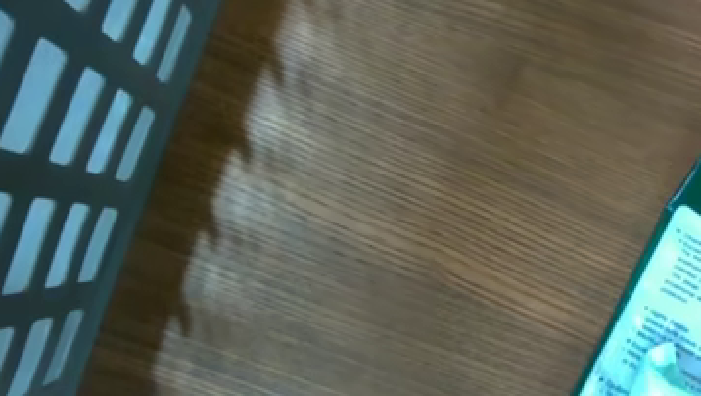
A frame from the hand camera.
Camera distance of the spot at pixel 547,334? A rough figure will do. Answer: 25 centimetres.
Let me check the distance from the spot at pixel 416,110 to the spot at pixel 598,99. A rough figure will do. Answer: 8 centimetres.
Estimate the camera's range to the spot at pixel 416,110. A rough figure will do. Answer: 27 centimetres.
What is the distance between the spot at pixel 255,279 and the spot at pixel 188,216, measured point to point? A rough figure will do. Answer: 4 centimetres.
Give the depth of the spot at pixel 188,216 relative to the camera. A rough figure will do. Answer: 28 centimetres.
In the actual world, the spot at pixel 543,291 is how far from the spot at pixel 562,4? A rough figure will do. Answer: 12 centimetres.
